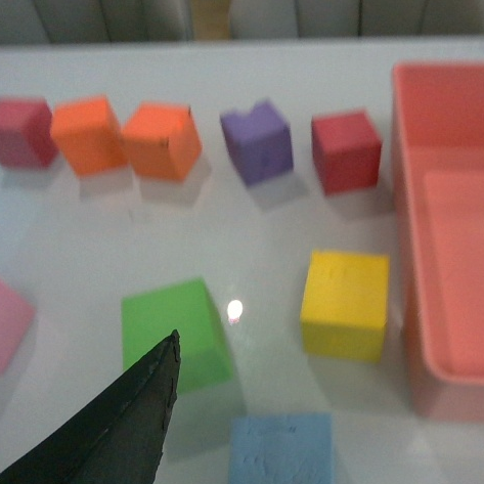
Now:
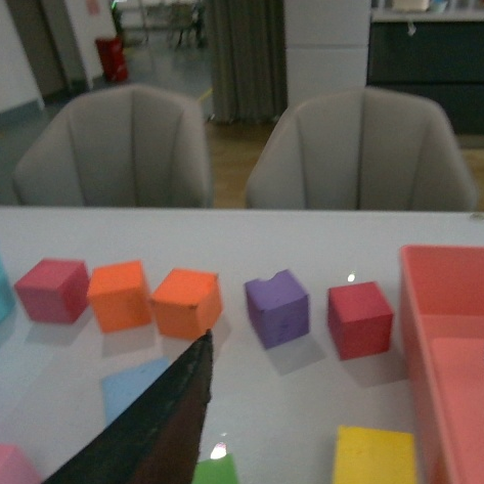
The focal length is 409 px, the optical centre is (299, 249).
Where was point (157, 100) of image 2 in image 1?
out of view
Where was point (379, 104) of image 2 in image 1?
out of view
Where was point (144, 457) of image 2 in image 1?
on the gripper
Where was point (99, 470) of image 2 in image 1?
on the gripper
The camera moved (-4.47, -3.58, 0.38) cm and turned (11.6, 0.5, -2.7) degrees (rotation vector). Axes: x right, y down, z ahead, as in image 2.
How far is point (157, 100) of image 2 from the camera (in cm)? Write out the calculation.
Same point in image 1: out of view, so can't triangulate
Depth by eye ≈ 93.0 cm
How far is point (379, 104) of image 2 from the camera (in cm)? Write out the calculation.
Same point in image 1: out of view, so can't triangulate
Depth by eye ≈ 90.0 cm
